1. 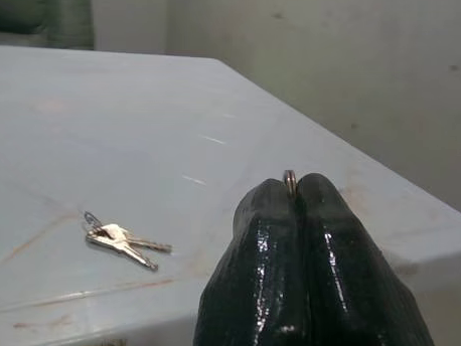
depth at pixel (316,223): 7.3cm.
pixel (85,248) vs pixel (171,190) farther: Pixel (171,190).
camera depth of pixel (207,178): 40.9cm.
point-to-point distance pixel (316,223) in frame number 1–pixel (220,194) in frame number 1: 30.9cm.
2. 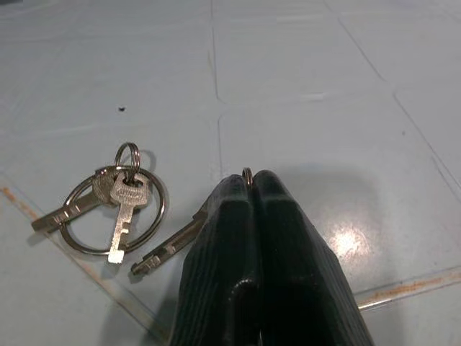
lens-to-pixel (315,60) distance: 19.5cm.
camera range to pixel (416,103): 16.4cm.
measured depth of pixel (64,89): 16.9cm.
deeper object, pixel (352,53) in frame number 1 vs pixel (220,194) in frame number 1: Pixel (352,53) in frame number 1.
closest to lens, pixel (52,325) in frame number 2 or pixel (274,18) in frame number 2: Pixel (52,325) in frame number 2.
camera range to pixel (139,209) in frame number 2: 12.1cm.
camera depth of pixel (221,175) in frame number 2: 12.7cm.
